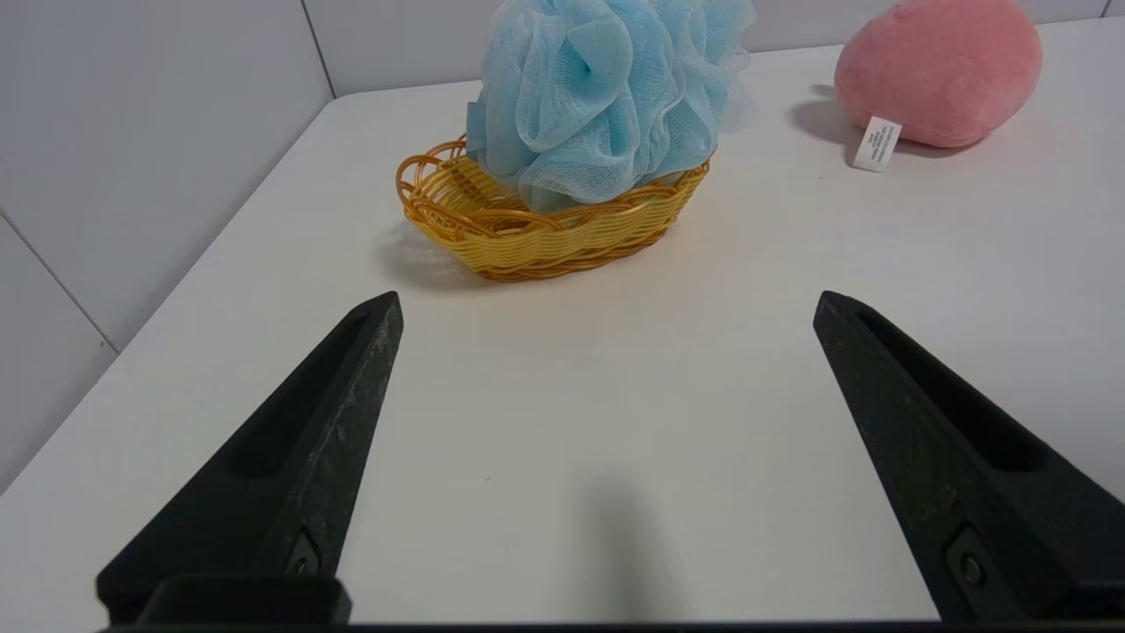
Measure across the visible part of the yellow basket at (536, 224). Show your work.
Real size ≈ 14.6 cm
Edge pixels: (401, 201), (669, 226)
Size in pixels = √((669 - 401)² + (226 - 201)²) = 269 px
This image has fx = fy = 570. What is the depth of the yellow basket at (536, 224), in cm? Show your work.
Depth = focal length · real size / size in pixels = 570 · 14.6 / 269 = 30.9 cm
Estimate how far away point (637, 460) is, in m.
0.221
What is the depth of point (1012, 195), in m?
0.341
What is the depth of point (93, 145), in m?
0.299
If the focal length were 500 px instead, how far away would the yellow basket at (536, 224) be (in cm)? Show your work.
Depth = focal length · real size / size in pixels = 500 · 14.6 / 269 = 27.1 cm
